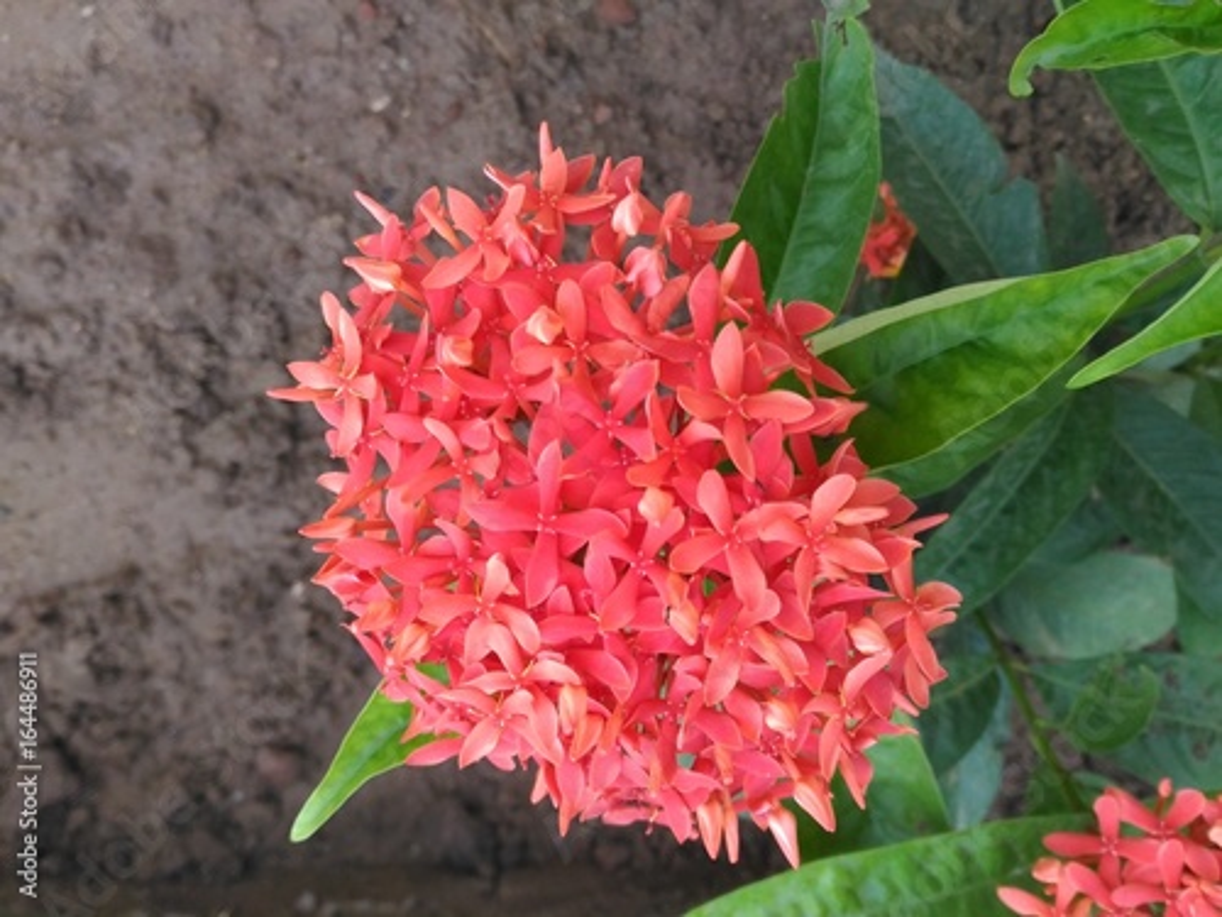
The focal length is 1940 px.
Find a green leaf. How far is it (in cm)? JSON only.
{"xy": [976, 360], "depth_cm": 28.5}
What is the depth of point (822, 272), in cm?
32.4
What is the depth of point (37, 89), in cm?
51.2
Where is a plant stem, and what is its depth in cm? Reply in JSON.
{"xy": [1030, 715], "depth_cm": 36.5}
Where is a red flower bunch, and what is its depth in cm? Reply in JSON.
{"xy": [609, 509], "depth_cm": 27.5}
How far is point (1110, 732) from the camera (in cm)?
34.9
